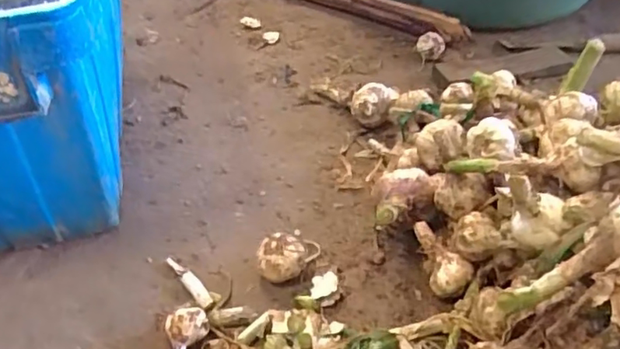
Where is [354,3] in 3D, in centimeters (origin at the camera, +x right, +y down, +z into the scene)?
(8.3, -32.2, 104.9)

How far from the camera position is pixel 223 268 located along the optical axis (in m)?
0.616

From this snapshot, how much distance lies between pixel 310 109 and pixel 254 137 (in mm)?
111

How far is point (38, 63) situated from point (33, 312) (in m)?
0.278

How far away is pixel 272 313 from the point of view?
55.3 centimetres

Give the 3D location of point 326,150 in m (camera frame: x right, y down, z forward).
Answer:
(0.022, -0.033, 0.763)

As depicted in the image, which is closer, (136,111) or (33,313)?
(33,313)

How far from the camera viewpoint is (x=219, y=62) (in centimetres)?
95.8

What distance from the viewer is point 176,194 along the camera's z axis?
2.322 feet

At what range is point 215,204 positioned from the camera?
69.8cm

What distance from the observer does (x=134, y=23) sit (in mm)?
1088

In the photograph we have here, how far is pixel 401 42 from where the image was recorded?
39.29 inches

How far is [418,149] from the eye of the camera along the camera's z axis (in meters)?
0.676

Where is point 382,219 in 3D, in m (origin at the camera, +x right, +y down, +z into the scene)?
(0.070, 0.044, 0.551)

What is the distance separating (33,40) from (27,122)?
0.104 meters

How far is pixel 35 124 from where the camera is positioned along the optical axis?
20.35 inches

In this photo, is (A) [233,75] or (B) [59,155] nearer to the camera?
(B) [59,155]

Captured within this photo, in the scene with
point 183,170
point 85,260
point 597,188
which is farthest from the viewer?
point 183,170

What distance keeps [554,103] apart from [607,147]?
15.1cm

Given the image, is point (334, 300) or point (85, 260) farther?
point (85, 260)

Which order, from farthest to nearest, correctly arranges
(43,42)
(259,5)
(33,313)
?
(259,5), (33,313), (43,42)

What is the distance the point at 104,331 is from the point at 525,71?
0.714 meters

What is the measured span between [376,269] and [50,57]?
38.5cm
